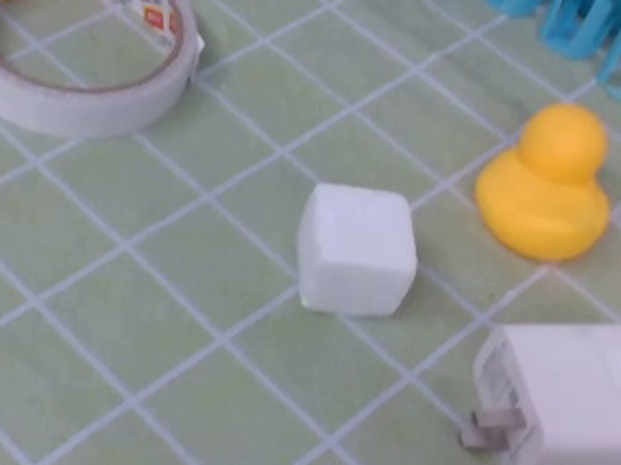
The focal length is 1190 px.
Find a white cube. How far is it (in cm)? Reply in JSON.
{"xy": [359, 249], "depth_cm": 39.8}
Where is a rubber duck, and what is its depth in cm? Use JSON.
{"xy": [547, 186], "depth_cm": 43.5}
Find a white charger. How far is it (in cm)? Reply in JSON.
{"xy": [590, 402], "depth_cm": 37.0}
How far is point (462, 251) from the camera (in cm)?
44.3
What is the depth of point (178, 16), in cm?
47.4
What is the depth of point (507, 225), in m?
0.437
